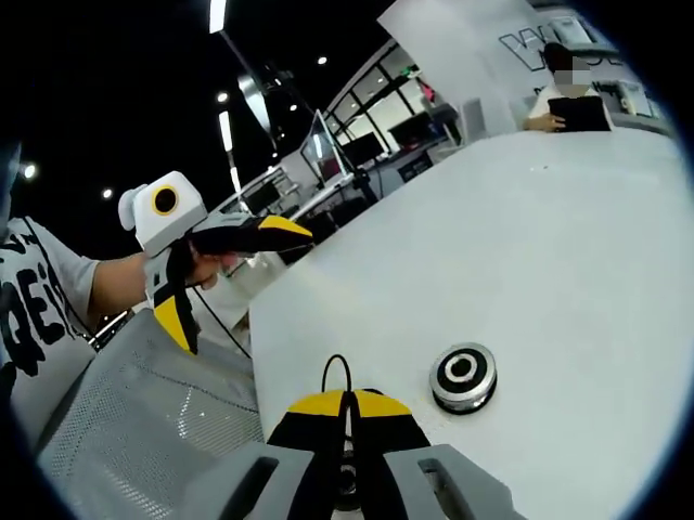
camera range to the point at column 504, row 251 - 198 mm.
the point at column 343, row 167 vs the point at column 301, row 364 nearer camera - The point at column 301, row 364.
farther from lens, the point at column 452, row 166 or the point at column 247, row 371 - The point at column 452, row 166.
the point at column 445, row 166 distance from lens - 647 mm.
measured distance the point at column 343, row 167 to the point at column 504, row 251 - 542 mm.
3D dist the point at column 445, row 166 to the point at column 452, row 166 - 50 mm.
